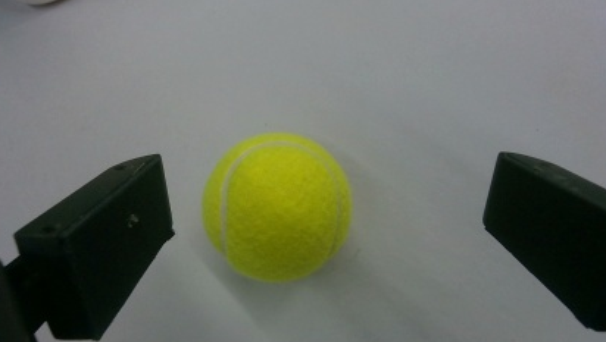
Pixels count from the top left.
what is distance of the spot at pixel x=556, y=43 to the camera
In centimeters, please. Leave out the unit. 23.0
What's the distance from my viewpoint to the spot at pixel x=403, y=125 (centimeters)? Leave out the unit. 20.4
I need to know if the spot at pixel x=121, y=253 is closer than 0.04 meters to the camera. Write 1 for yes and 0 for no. 0
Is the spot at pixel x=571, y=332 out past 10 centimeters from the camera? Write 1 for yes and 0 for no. 1
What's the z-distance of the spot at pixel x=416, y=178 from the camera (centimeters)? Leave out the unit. 18.5
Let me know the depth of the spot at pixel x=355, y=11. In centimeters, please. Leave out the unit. 26.7
